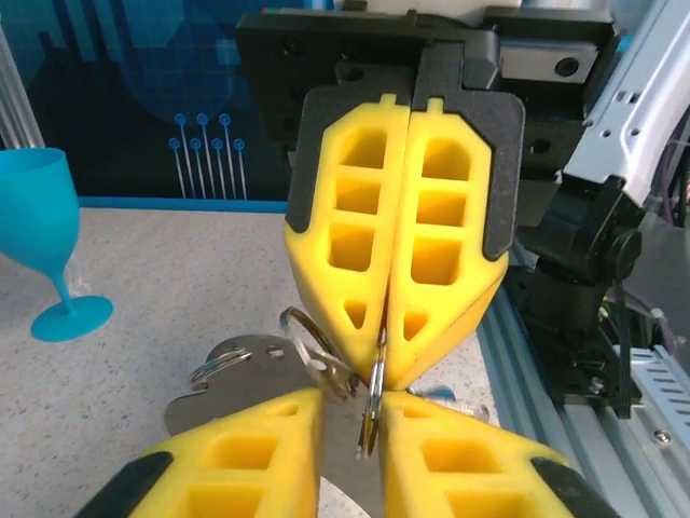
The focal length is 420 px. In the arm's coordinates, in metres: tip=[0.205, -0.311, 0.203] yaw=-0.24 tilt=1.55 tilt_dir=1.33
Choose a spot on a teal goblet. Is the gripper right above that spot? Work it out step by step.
Teal goblet: pixel (43, 216)
Spot straight below the gripper: (350, 412)
Offset right in the picture ≈ -0.258 m
Offset up in the picture ≈ 0.250 m
Picture right, in the arm's axes = (cos(yaw), sin(yaw)) = (cos(-0.24), sin(-0.24)) = (0.971, -0.238)
Picture up, in the arm's axes = (-sin(yaw), cos(yaw)) = (0.238, 0.971)
Move = offset right * picture right + offset up * picture up = -0.258 * (0.971, -0.238) + 0.250 * (0.238, 0.971) = (-0.191, 0.304) m
Target = tip + move = (0.205, -0.311) + (-0.191, 0.304) = (0.014, -0.007) m
Distance to move = sqrt((-0.191)^2 + 0.304^2) = 0.359 m
Lined up (within 0.02 m)? 0.359 >= 0.02, so no
